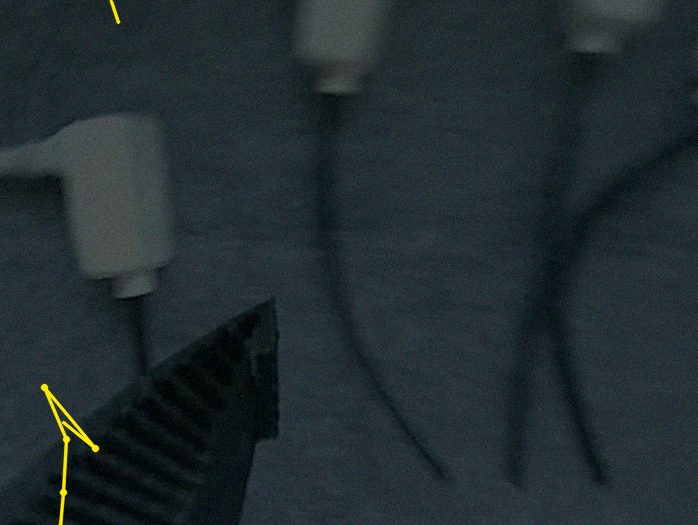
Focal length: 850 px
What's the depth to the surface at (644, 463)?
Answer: 0.262 metres
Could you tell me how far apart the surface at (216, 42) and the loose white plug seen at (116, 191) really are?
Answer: 0.062 metres
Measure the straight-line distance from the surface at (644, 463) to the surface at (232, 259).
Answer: 0.142 metres
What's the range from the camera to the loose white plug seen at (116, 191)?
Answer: 0.259 metres
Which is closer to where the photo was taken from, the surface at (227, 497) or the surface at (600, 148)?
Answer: the surface at (227, 497)
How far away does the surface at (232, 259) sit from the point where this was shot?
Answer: 0.282 metres
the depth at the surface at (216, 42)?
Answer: 0.279 metres
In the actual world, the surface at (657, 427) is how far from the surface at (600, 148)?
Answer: 0.085 metres
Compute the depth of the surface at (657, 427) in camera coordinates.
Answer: 0.260 metres
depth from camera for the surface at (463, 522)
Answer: 0.272 metres
